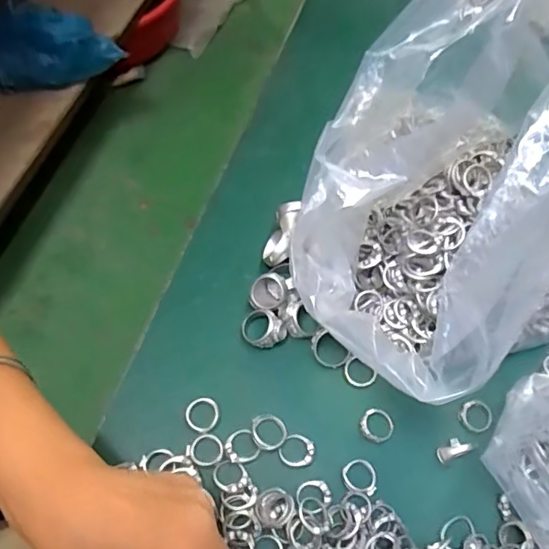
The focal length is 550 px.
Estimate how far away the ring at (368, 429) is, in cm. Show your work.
Endpoints: (376, 408), (376, 443)
True span ≈ 2.2 cm
Span in pixels = 443 − 408 = 35 px
Distance from the camera = focal length × true span ÷ span in pixels = 550 × 2.2 ÷ 35 = 34.6 cm
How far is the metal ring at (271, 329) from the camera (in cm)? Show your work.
Endpoints: (240, 330), (287, 330)
True span ≈ 3.1 cm
Span in pixels = 287 − 240 = 47 px
Distance from the camera = focal length × true span ÷ span in pixels = 550 × 3.1 ÷ 47 = 36.3 cm
